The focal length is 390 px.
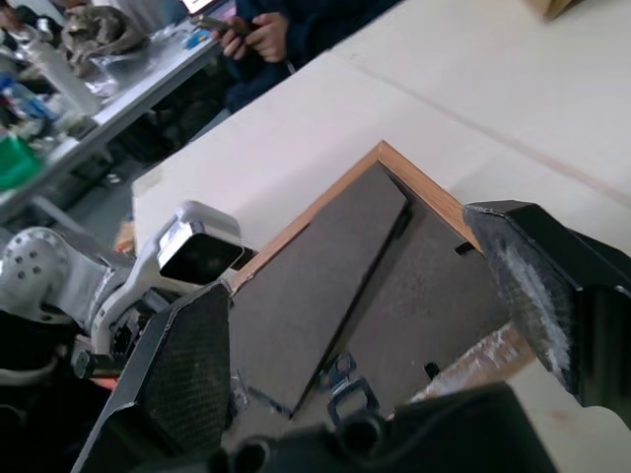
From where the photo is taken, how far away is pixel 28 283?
26.6cm

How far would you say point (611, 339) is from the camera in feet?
0.20

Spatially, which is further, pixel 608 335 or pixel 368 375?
pixel 368 375

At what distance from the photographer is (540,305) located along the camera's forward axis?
7.2 centimetres

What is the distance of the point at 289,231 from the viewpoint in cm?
26.9

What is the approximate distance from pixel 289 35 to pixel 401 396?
0.87 metres

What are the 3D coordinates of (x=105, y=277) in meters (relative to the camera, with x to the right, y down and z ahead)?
(-0.138, 0.028, 0.261)

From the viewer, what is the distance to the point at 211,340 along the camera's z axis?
0.290ft

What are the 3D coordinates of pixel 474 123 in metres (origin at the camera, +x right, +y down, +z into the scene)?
(0.152, -0.104, 0.357)

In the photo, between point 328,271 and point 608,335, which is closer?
point 608,335

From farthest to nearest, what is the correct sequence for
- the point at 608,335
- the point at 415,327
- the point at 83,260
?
the point at 83,260 → the point at 415,327 → the point at 608,335

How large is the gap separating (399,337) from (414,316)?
0.01 m

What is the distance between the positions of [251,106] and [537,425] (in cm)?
54.0

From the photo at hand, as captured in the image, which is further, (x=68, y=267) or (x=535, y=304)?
(x=68, y=267)

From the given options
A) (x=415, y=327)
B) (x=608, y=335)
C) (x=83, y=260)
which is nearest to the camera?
(x=608, y=335)

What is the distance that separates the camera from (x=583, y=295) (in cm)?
6.0

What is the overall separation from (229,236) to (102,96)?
1207 mm

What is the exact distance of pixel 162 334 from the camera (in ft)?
0.24

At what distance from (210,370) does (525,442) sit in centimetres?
6.2

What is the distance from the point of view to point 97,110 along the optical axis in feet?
3.71

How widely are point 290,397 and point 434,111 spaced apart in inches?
12.51

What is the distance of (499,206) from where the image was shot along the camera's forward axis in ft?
0.28

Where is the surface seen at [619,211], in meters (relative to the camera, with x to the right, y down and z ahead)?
(0.200, -0.016, 0.249)
